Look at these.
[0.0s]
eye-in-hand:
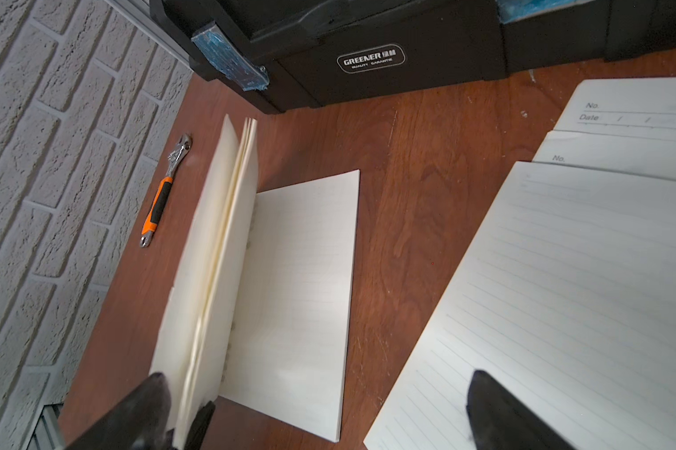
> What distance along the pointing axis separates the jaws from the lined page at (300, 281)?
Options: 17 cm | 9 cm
17 cm
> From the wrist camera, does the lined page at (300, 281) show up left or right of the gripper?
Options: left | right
left
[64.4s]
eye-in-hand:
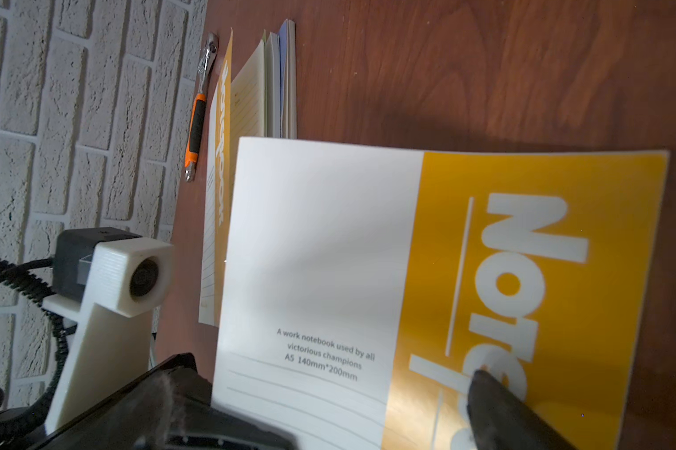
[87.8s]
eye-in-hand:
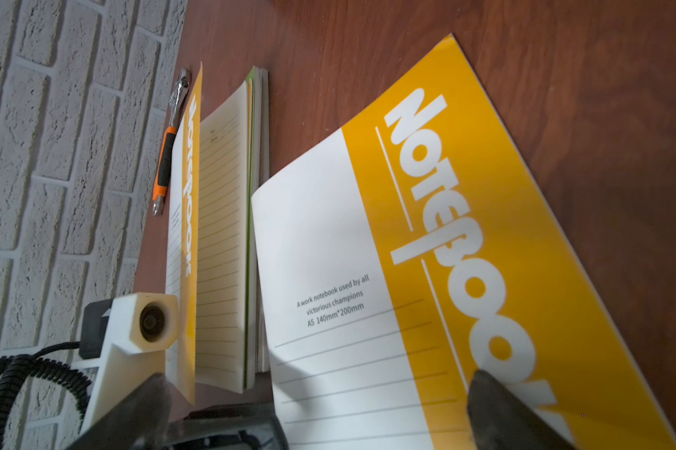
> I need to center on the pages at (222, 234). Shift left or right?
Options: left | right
left
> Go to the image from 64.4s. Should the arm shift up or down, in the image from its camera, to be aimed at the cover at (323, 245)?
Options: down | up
up
